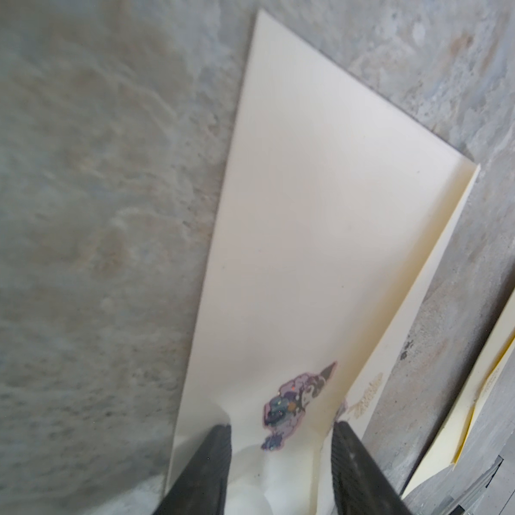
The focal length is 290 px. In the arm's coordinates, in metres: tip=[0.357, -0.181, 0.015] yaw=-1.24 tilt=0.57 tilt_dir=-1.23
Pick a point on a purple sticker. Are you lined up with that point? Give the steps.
Purple sticker: pixel (294, 401)
Going straight down, the gripper lands at: (261, 413)
Error right in the picture: about 0.014 m
Error up in the picture: about -0.003 m
Picture right, in the arm's axes = (cos(yaw), sin(yaw)) = (cos(-1.24), sin(-1.24)) = (0.325, -0.946)
Picture up, in the arm's axes = (-sin(yaw), cos(yaw)) = (0.946, 0.325)
Move = error right * picture right + error up * picture up = 0.014 * (0.325, -0.946) + (-0.003) * (0.946, 0.325) = (0.002, -0.014) m
New position = tip + move = (0.357, -0.181) + (0.002, -0.014) = (0.359, -0.195) m
Length of the move = sqrt(0.002^2 + (-0.014)^2) = 0.014 m
Lined up (within 0.02 m)? 0.014 < 0.02, so yes
